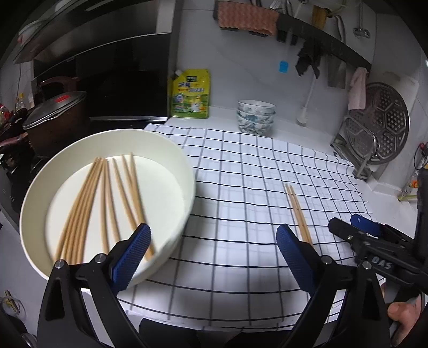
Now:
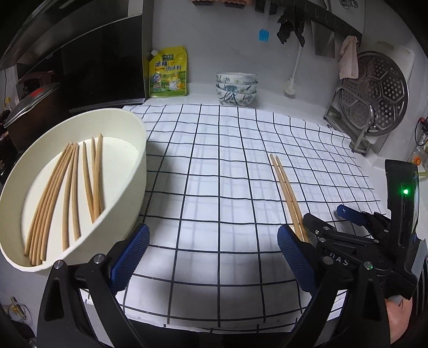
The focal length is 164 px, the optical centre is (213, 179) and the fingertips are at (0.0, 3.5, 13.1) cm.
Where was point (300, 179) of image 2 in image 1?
[310, 206]
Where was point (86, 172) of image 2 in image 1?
[122, 191]
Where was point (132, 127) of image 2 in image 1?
[167, 151]
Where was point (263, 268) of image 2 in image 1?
[281, 279]
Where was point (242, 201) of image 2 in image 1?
[264, 225]
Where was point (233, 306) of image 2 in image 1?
[261, 308]
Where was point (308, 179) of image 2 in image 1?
[316, 206]
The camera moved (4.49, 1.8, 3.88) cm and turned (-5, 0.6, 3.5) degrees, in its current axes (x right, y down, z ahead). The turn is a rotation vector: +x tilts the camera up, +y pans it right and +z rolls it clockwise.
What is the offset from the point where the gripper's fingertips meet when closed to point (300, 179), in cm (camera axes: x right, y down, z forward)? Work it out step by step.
Same point in image 1: (310, 206)
Lens distortion: too large to triangulate
Estimated depth ≈ 26.2 cm
Right of the camera ≈ 15.3 cm
Down from the camera ≈ 0.0 cm
From the fingertips = (right, down, depth) - fingertips = (15.3, 0.0, 26.2) - (0.0, 3.5, 13.1) = (15.3, -3.5, 13.1) cm
Between the fingers? no
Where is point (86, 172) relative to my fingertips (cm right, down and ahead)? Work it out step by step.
Same point in image 1: (122, 191)
Lens distortion: too large to triangulate
Estimated depth ≈ 19.2 cm
Right of the camera ≈ -19.2 cm
Down from the camera ≈ -1.0 cm
From the fingertips = (right, down, depth) - fingertips = (-19.2, -1.0, 19.2) - (0.0, 3.5, 13.1) = (-19.2, -4.5, 6.1) cm
Between the fingers? no
